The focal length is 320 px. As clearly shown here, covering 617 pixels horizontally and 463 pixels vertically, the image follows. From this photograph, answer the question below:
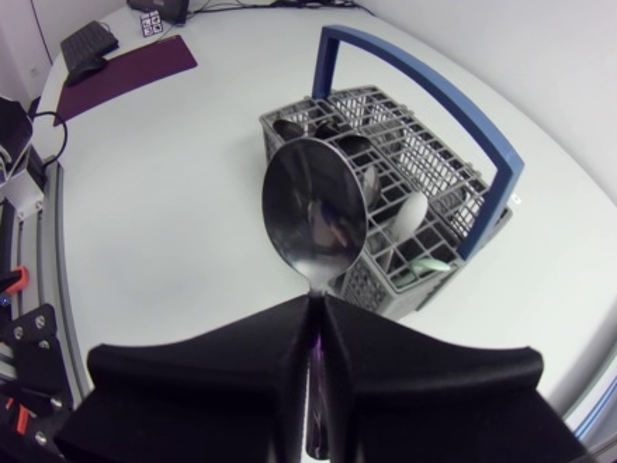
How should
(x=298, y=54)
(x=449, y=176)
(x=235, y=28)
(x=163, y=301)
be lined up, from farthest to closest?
(x=235, y=28) → (x=298, y=54) → (x=163, y=301) → (x=449, y=176)

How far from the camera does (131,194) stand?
0.396 m

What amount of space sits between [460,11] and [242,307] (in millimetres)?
779

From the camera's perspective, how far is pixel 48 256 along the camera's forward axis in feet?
0.992

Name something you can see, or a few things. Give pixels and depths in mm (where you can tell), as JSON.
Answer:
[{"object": "metal spoon", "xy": [314, 221]}, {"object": "basket", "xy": [425, 178], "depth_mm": 312}]

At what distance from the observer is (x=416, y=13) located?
683 millimetres

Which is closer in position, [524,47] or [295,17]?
[524,47]

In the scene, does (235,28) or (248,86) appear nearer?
(248,86)

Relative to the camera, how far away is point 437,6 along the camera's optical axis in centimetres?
61.4

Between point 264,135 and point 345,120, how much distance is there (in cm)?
8.0

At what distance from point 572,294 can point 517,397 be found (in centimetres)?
44.5

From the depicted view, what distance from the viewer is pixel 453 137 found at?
0.485 m

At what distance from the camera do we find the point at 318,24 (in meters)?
0.740

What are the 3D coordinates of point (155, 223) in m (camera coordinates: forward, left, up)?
(0.372, 0.194, 0.009)

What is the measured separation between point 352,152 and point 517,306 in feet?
0.899

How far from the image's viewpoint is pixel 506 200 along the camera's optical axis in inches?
6.80

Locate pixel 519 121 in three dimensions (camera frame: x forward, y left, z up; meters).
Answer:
(0.534, -0.440, 0.226)

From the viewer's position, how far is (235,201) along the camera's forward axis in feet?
1.292
